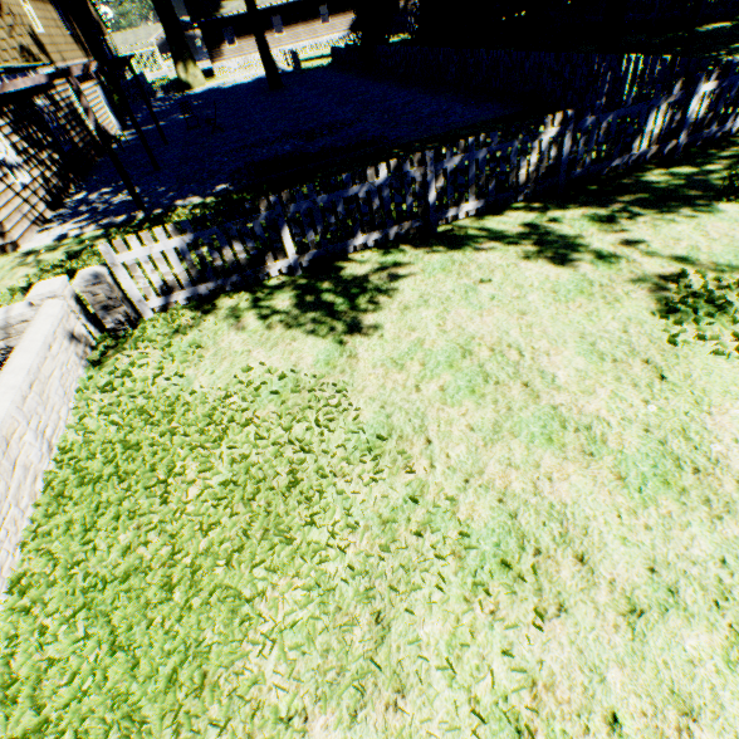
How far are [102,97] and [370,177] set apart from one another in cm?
2468

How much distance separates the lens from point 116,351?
593 cm

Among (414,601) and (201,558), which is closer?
(414,601)

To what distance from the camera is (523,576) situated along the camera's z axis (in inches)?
111

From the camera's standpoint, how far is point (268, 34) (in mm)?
41607

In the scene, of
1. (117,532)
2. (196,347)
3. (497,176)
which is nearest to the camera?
(117,532)

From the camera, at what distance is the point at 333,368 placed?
4888mm

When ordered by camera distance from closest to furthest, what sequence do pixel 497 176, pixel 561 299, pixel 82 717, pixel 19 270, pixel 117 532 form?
pixel 82 717
pixel 117 532
pixel 561 299
pixel 497 176
pixel 19 270

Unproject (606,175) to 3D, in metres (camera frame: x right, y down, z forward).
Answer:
(4.47, -3.67, 7.67)

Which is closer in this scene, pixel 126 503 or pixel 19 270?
pixel 126 503

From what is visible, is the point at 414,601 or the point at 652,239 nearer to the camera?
the point at 414,601

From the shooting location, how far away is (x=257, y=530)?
3478 mm

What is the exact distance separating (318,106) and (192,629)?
2116 centimetres

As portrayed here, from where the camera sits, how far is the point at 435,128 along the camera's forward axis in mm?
12250

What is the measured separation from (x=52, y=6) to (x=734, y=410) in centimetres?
2970

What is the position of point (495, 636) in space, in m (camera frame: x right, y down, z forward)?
(0.83, 1.76, 2.64)

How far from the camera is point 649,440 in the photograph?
3.50 m

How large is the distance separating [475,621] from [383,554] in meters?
0.79

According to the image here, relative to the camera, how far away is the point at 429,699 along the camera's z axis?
2.45 m

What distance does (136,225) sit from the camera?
10018mm

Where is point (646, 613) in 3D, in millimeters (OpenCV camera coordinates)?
(1789, 1581, 2597)

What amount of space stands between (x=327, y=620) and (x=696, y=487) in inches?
118

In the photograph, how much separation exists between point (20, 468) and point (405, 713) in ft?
13.8
